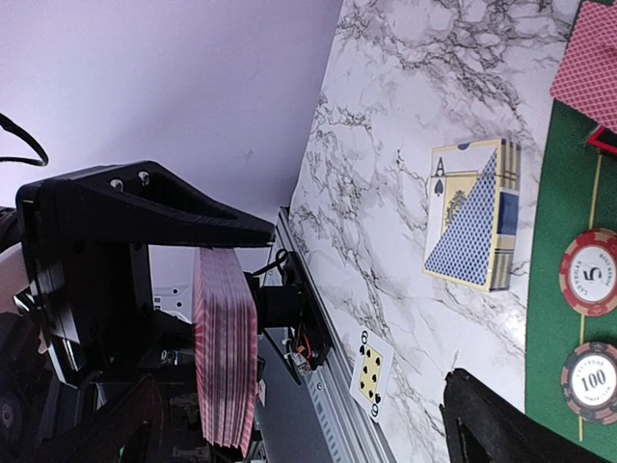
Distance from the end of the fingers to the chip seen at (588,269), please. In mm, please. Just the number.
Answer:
142
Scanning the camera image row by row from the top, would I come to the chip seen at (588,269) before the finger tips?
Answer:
yes
